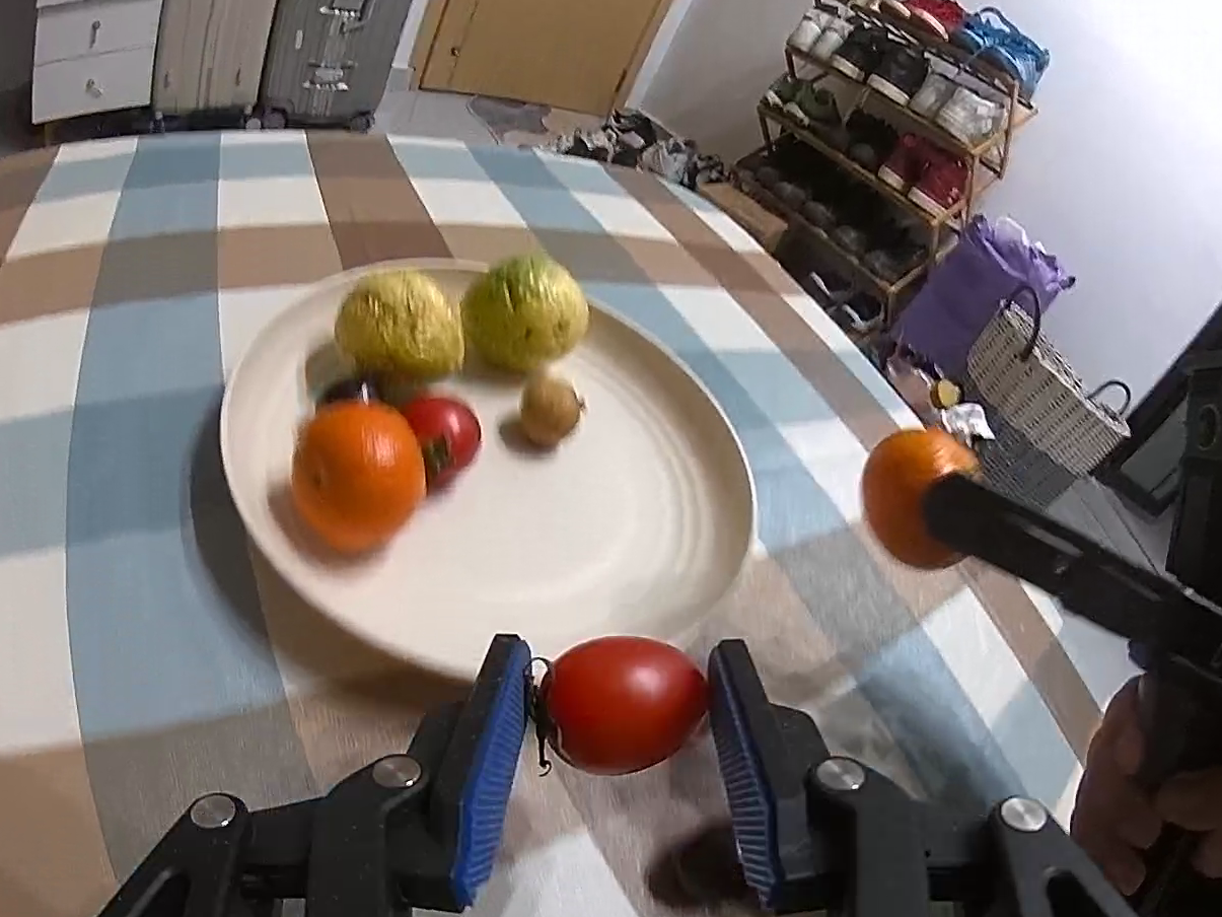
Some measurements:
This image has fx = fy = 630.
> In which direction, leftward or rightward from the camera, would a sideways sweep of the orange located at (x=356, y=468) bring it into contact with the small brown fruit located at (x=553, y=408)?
rightward
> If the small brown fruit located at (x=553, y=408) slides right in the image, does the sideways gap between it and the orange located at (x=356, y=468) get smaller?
no
